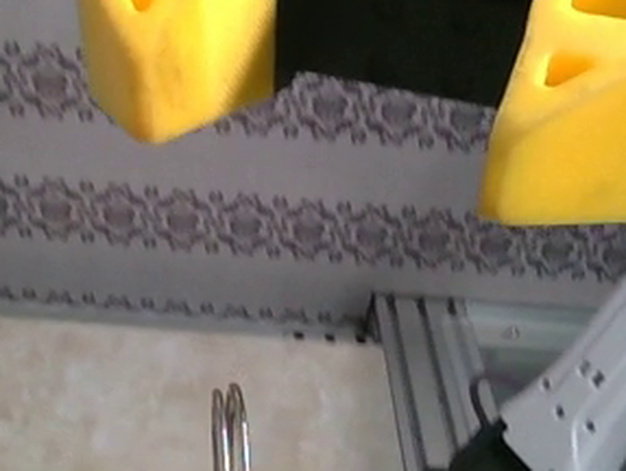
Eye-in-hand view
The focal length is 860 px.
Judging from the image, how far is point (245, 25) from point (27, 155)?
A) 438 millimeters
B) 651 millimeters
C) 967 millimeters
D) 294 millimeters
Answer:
B
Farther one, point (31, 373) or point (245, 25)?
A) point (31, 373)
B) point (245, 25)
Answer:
A
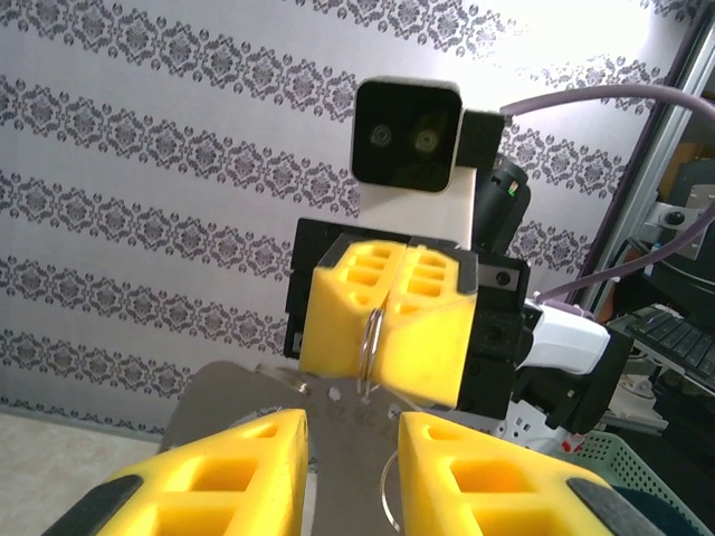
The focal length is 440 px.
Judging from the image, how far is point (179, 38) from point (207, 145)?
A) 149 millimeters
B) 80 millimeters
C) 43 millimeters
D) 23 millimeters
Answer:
A
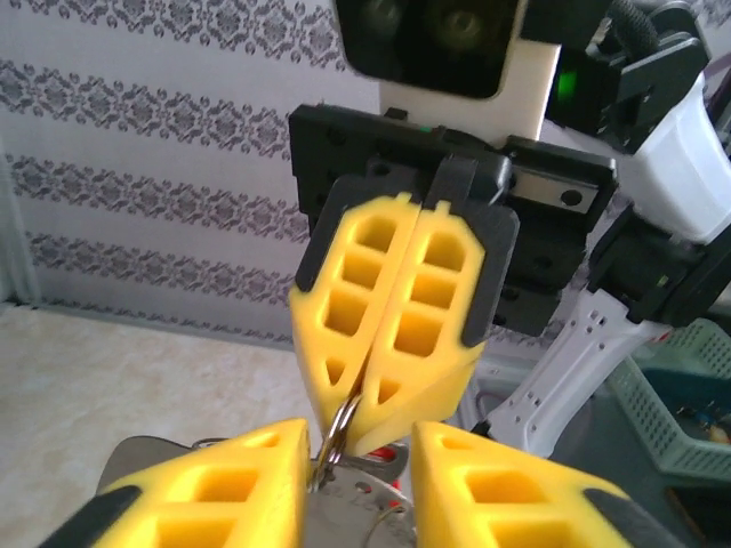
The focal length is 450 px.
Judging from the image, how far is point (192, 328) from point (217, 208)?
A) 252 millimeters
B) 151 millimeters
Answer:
A
